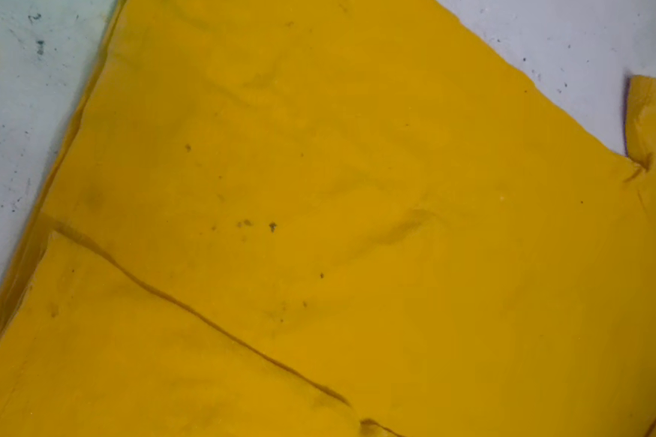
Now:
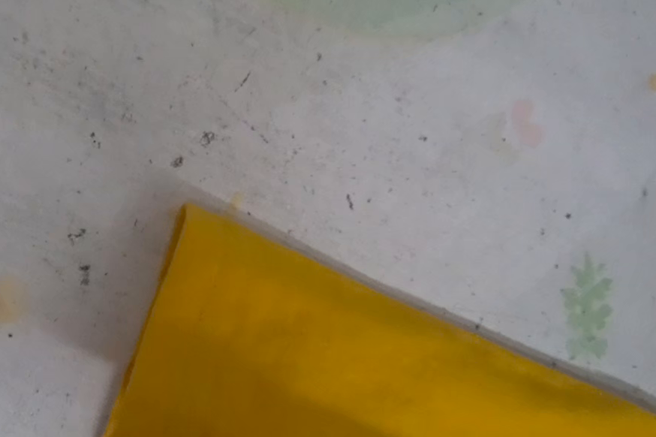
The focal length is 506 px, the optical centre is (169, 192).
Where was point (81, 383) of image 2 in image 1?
[37, 125]
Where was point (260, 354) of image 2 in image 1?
[164, 123]
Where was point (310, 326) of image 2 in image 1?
[197, 107]
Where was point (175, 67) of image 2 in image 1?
out of view
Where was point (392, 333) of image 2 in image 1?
[250, 120]
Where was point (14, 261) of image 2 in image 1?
out of view
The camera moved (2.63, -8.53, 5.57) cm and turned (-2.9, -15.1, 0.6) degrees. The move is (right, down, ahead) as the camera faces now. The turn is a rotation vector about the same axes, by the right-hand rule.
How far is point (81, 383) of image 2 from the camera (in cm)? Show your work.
In image 1: (37, 125)
Lens distortion: small, but non-square pixels can throw off triangulation
Depth by eye ≈ 14.6 cm
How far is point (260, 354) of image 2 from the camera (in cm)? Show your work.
In image 1: (164, 123)
Lens distortion: small, but non-square pixels can throw off triangulation
Depth by eye ≈ 15.4 cm
